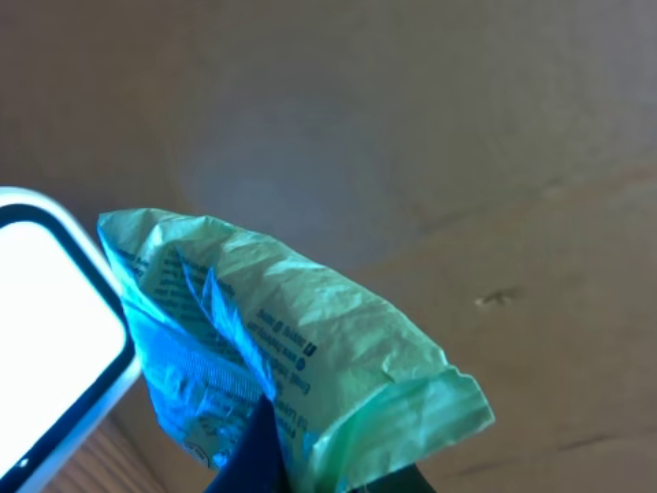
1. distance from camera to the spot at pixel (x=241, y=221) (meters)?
0.227 meters.
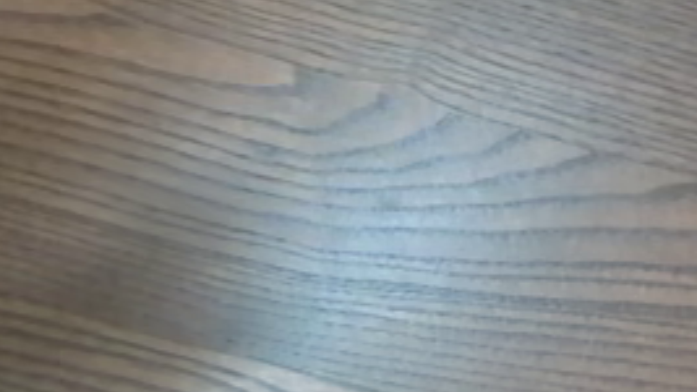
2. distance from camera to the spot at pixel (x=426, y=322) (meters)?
0.363 meters.
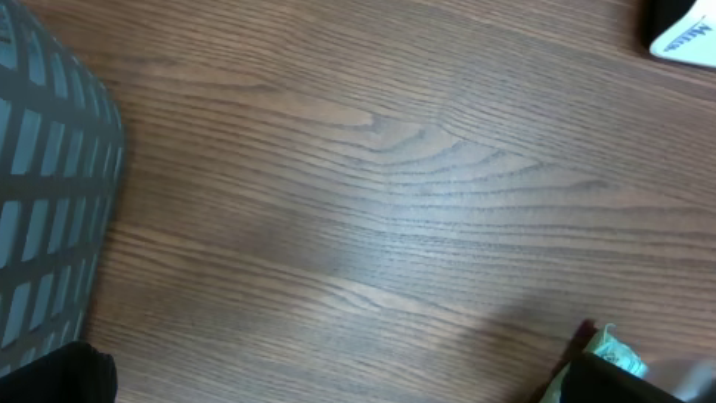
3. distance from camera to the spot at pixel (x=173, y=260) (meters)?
0.339 meters.
